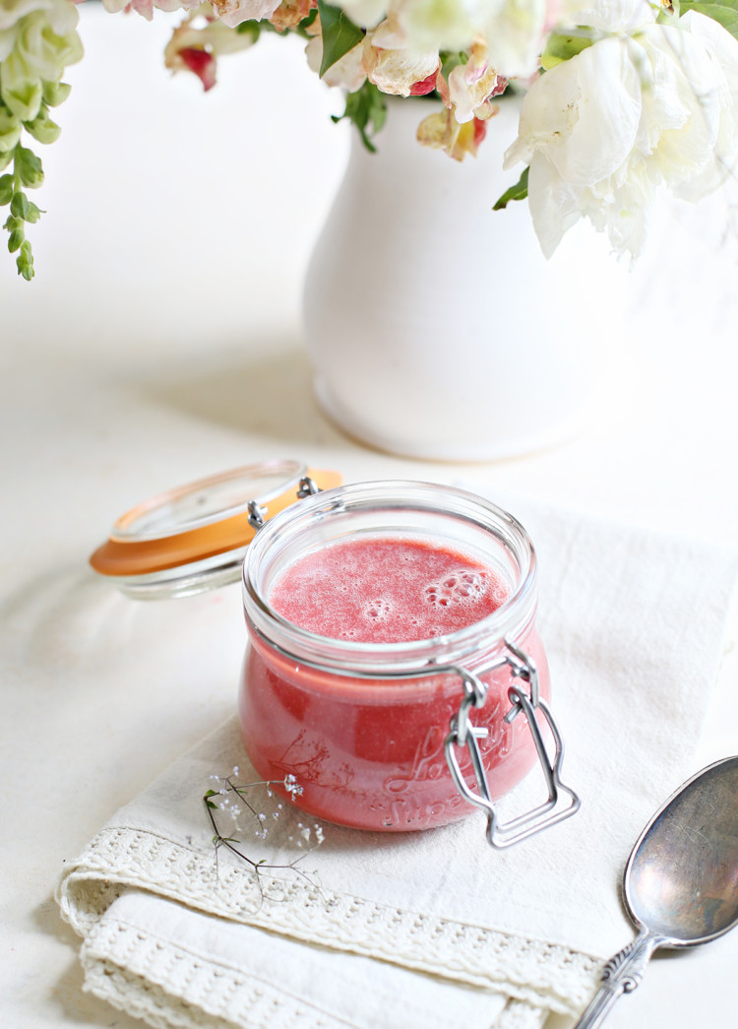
Query: From the camera, how far is the lace trim on napkin at column 325, row 918?
[A] 471 mm
[B] 1553 mm
[C] 1044 mm
[D] 701 mm
Result: [A]
Query: From the camera, how far is the glass jar?
[A] 919 mm
[B] 469 mm
Result: [B]
Query: From the camera, how far is the orange rubber gasket?
[A] 580 mm
[B] 1042 mm
[C] 323 mm
Result: [A]
Query: From the camera, how far is the spot at pixel column 721, row 495?
[A] 351 mm
[B] 671 mm
[C] 1283 mm
Result: [B]
Query: From the camera, how far is the glass lid?
[A] 309 mm
[B] 165 mm
[C] 580 mm
[D] 1087 mm
Result: [C]
Query: From the camera, how far is the spot at pixel column 49, row 451?
[A] 723 mm
[B] 334 mm
Result: [A]
